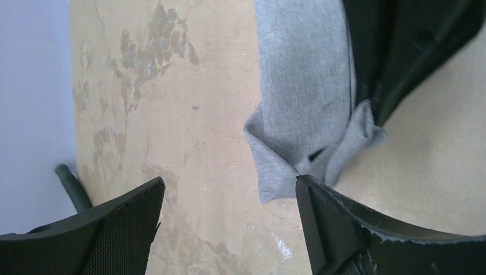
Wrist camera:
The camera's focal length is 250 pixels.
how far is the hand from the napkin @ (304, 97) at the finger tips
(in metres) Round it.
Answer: It's 0.11 m.
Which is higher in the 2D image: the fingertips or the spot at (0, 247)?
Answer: The fingertips are higher in the 2D image.
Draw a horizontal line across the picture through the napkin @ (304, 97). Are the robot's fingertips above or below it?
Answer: In the picture, the robot's fingertips are below the napkin @ (304, 97).
